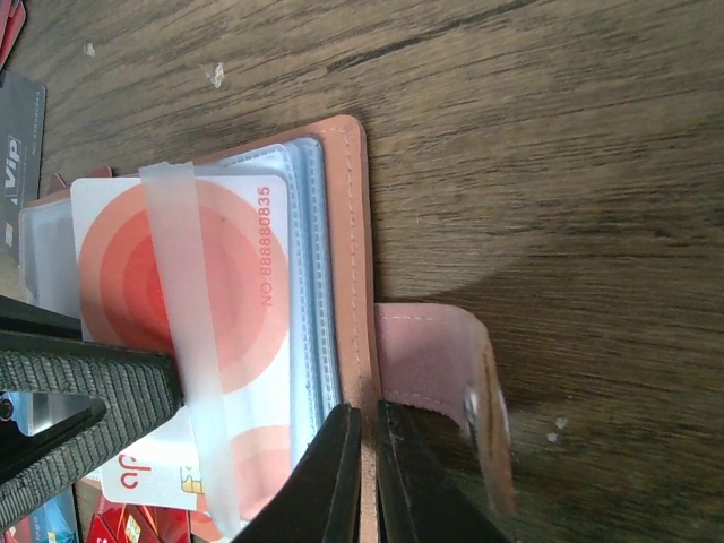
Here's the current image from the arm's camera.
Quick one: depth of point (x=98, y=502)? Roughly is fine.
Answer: about 18cm
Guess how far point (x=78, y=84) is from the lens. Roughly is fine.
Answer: about 17cm
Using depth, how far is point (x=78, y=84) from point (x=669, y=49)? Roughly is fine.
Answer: about 19cm
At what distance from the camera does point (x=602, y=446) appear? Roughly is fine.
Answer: about 7cm
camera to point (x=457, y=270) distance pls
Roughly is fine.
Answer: about 9cm
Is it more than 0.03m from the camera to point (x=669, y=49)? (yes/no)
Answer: yes
